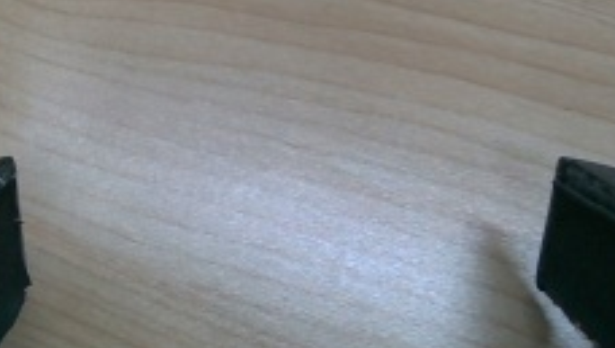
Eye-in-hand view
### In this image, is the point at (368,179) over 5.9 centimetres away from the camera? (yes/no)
yes

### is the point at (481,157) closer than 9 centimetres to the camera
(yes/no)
no

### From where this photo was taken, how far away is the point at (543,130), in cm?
~12.6 centimetres

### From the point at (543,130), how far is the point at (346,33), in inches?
~1.8 inches

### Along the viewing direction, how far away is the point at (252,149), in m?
~0.120 metres

